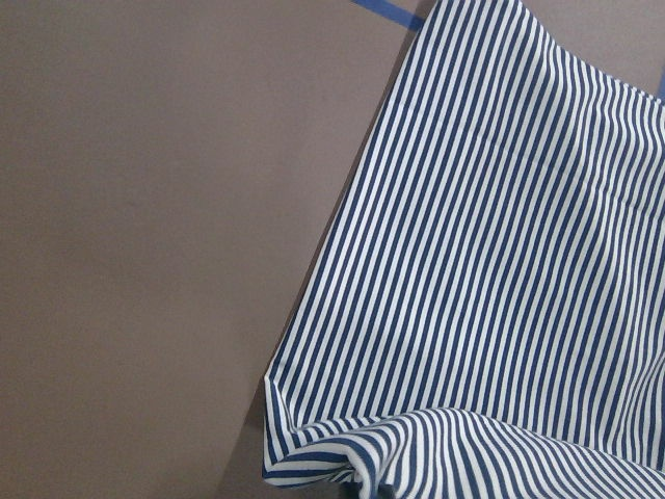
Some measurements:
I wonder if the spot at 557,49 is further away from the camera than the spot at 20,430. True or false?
True

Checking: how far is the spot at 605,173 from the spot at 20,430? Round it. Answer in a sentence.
They're about 0.37 metres apart.

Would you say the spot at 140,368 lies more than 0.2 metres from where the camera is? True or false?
True

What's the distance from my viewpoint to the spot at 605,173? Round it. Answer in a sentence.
The spot at 605,173 sits about 0.31 metres away.

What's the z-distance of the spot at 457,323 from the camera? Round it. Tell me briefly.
Roughly 0.29 metres from the viewpoint.

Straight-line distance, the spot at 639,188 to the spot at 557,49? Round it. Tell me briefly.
0.11 metres

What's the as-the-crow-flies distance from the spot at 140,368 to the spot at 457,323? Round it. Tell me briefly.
0.18 metres or so.

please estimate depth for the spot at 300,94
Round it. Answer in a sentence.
The camera is 0.28 metres from the spot at 300,94.

